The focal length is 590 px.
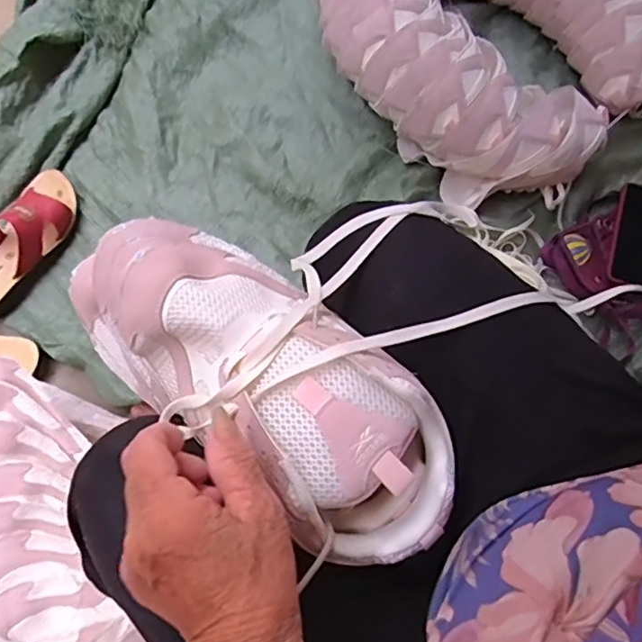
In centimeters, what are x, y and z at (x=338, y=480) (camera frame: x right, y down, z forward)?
(1.0, 8.8, 32.7)

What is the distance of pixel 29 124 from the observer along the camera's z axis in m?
0.866

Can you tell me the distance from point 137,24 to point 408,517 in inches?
34.80

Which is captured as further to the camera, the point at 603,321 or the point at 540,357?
the point at 603,321

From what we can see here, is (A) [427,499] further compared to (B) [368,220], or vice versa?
(B) [368,220]

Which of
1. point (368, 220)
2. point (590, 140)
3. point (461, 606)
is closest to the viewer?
point (461, 606)

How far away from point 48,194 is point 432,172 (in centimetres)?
55.3

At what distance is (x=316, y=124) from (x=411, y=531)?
70.3cm

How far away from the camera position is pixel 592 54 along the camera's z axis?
85.1 centimetres

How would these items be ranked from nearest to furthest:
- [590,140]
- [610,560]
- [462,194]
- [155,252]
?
[610,560], [155,252], [590,140], [462,194]

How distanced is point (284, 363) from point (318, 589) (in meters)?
0.134

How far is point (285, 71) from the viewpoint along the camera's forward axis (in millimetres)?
905

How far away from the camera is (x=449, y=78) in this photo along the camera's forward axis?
2.468ft

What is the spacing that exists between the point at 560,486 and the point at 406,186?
1.816ft

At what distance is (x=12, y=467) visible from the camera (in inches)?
25.32

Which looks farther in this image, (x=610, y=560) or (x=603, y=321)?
(x=603, y=321)

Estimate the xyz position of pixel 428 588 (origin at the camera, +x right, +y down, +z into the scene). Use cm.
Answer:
(6.8, 16.8, 37.1)

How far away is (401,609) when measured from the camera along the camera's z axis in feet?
1.178

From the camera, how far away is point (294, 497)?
12.51 inches

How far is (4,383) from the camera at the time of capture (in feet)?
2.130

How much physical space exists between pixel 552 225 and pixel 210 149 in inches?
20.60

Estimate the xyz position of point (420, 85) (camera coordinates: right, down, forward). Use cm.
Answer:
(13.1, -31.3, 76.0)

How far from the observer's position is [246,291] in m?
0.374
